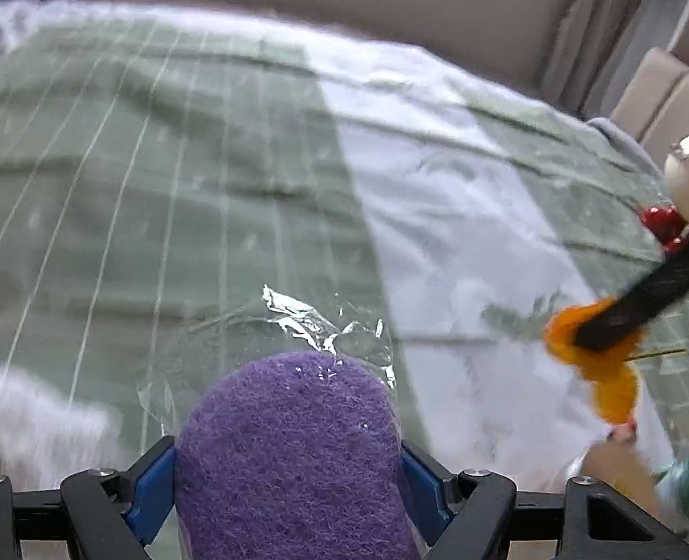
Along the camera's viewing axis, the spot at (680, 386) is 0.492 m out.
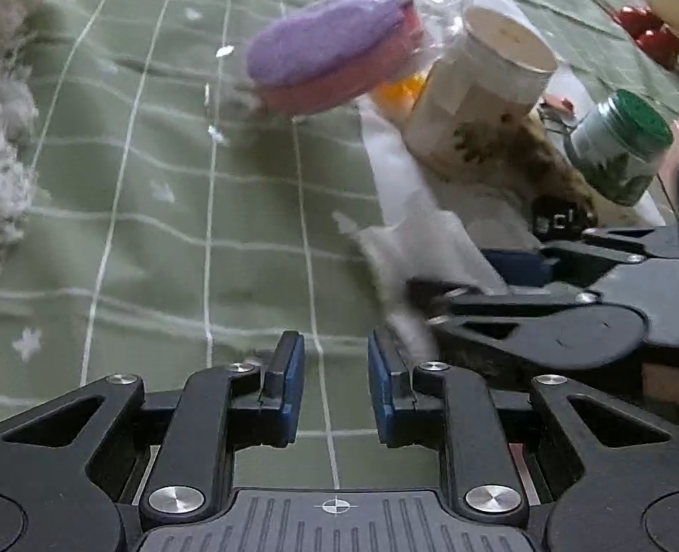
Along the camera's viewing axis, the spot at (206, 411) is 0.085 m out.
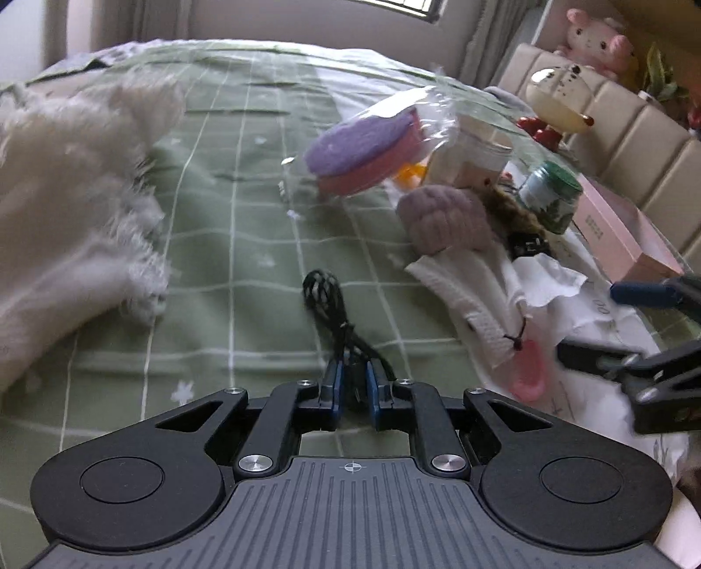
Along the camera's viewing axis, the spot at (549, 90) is 0.661 m out.
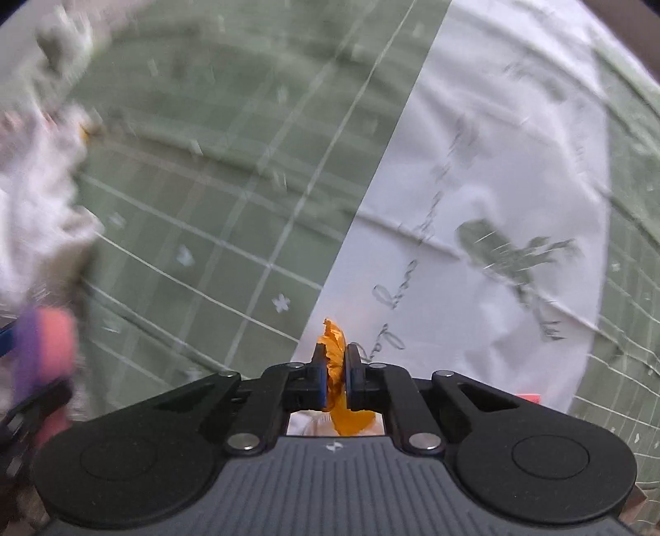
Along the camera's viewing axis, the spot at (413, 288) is 0.258 m out.
